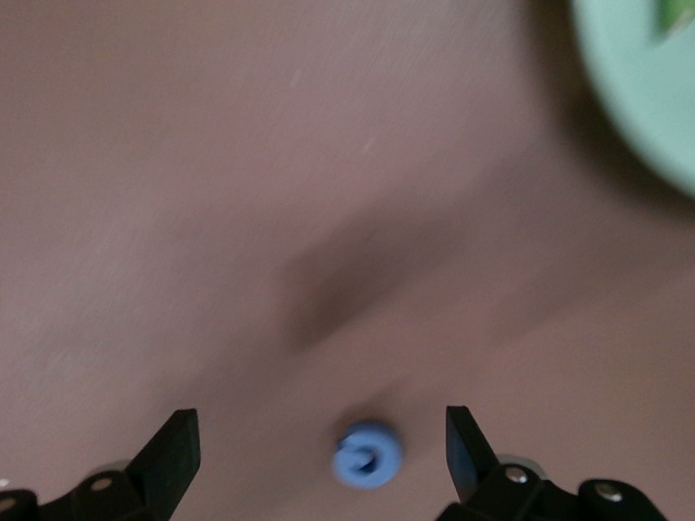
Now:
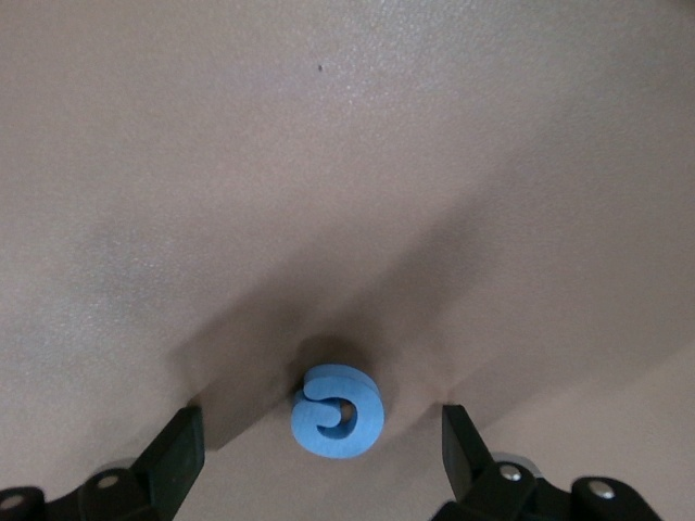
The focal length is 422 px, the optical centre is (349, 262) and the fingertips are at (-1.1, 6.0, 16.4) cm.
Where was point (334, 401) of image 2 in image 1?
[363, 451]
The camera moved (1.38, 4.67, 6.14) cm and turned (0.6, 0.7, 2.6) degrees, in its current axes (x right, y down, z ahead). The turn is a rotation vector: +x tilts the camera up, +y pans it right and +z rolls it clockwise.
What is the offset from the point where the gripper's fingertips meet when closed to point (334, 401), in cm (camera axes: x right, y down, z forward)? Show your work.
Same point in image 1: (363, 451)
Lens distortion: small
With the camera's turn undone = (363, 451) rotated by (-0.6, -0.7, -2.6) degrees = (367, 456)
Parallax in y = 456 - 401 = 55 px
Pixels from centre = 456 - 262 = 194 px
Depth = (focal length × move down - pixels from centre × move ahead) / parallax = (422 × 4.67 - 194 × 6.14) / 55 = (1970.74 - 1191.16) / 55 = 779.58 / 55 = 14.2 cm
Right of the camera = (x - centre x) × depth / focal length = (334 - 349) × 14.2 / 422 = -0.5 cm
Down from the camera = (y - centre y) × depth / focal length = (401 - 262) × 14.2 / 422 = 4.7 cm
Offset = (right, down, depth) - fingertips = (-0.5, 4.7, 14.2) - (-1.1, 6.0, 16.4) = (0.6, -1.3, -2.2) cm
Between the fingers? maybe
